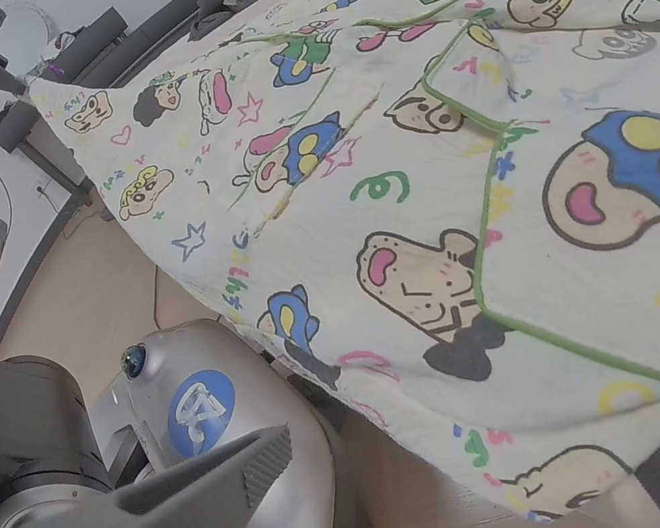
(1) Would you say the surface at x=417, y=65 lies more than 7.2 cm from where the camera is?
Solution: yep
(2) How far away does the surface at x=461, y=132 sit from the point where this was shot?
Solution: 11.2 cm
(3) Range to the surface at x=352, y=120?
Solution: 14.7 cm
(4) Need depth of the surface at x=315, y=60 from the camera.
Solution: 18.4 cm
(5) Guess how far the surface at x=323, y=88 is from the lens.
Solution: 17.0 cm
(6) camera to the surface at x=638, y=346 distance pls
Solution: 5.4 cm
